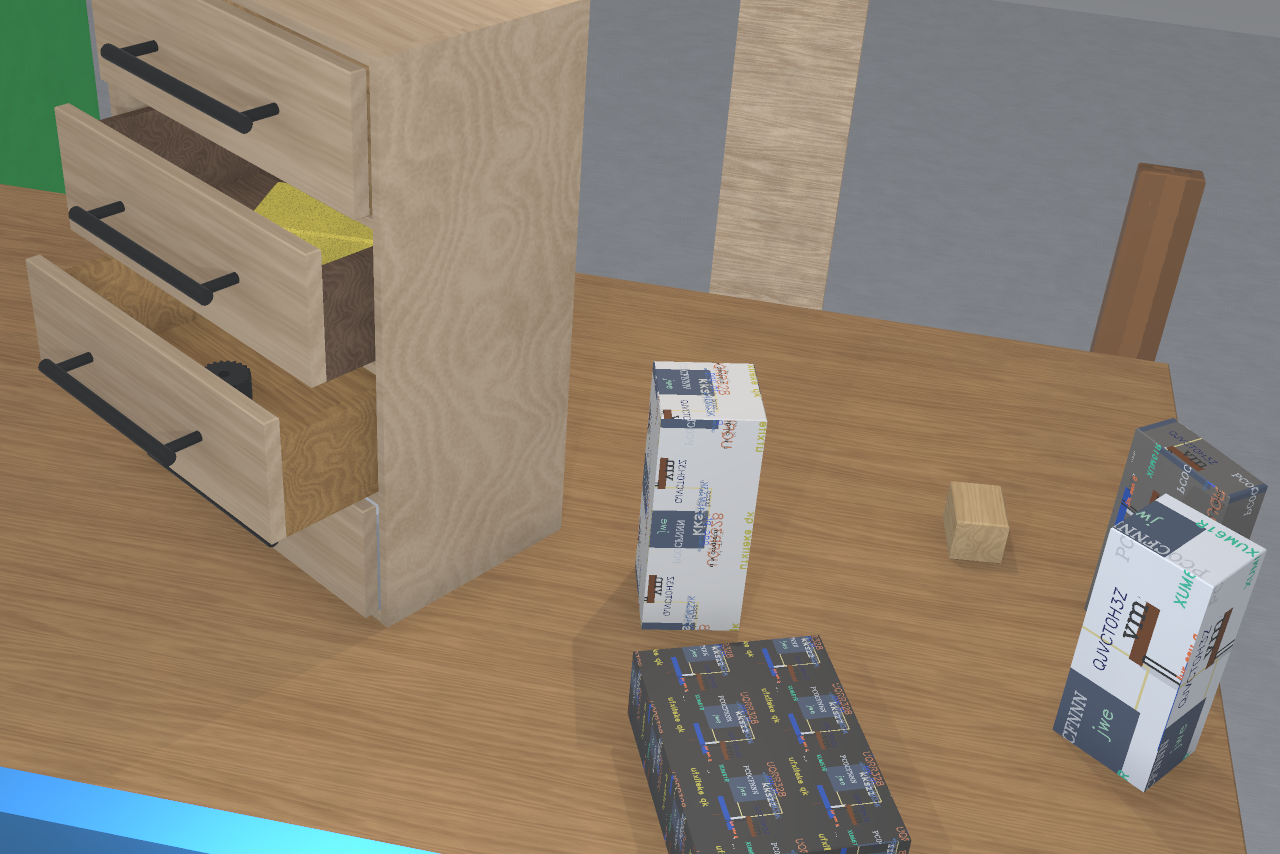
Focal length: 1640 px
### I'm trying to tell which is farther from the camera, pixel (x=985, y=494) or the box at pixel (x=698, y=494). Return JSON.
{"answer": "pixel (x=985, y=494)"}

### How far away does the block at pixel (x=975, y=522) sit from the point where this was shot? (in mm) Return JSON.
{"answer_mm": 1309}

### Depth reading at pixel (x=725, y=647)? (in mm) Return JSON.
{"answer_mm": 1132}

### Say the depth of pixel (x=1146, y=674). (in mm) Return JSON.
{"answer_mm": 1089}

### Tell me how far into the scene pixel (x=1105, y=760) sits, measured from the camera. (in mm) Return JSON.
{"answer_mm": 1143}

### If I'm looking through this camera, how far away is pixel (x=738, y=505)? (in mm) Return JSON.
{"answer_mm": 1171}

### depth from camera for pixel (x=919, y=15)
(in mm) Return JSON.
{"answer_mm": 5205}

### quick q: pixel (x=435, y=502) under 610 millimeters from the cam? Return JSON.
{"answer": false}

